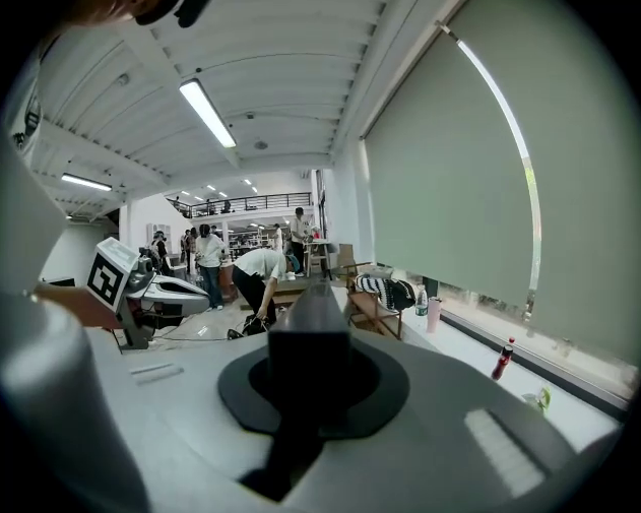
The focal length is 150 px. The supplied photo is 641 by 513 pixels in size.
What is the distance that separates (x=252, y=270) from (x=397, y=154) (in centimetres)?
191.6

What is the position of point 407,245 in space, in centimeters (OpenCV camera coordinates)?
(83.7, -10.4, 135.7)

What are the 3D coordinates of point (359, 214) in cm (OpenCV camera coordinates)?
(53.4, -57.6, 205.0)

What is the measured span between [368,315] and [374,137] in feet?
6.798

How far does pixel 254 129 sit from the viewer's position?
186.9cm

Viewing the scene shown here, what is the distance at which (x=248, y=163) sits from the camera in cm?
277.8

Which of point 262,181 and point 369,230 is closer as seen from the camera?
point 369,230

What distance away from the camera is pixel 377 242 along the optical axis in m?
1.985

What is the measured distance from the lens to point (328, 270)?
2.610 meters

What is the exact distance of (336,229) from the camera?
322.6 cm

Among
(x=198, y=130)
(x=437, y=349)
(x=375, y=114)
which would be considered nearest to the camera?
(x=437, y=349)

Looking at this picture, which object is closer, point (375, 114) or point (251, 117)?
point (375, 114)

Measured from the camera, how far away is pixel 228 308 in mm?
2536

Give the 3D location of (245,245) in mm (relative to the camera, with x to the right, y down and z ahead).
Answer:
(-2495, -362, 4813)

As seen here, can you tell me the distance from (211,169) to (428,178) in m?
3.846

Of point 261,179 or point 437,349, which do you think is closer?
point 437,349

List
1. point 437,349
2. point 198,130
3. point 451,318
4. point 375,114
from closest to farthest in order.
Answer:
1. point 437,349
2. point 451,318
3. point 375,114
4. point 198,130

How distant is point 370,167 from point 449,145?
1.289 m

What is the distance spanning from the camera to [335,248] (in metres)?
3.386

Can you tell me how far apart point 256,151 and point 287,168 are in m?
0.714

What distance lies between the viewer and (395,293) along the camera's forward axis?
110.4 centimetres

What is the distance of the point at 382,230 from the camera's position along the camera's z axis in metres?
1.816

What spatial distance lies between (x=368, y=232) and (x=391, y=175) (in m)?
0.832
